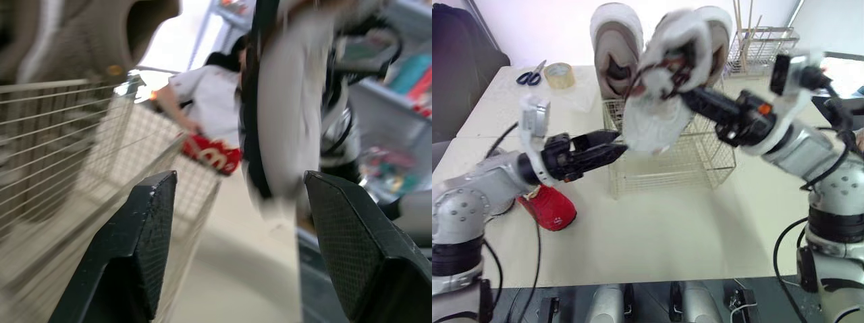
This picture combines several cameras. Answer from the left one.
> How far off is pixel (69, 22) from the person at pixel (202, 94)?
Straight line: 98.4 centimetres.
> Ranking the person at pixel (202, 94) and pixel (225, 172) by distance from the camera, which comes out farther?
The person at pixel (202, 94), by depth.
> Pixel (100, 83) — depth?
Maybe 22.3 centimetres.
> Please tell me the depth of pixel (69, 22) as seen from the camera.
Roughly 20.2 centimetres from the viewpoint.
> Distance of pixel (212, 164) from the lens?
63.0 centimetres from the camera.
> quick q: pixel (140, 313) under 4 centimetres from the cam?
No
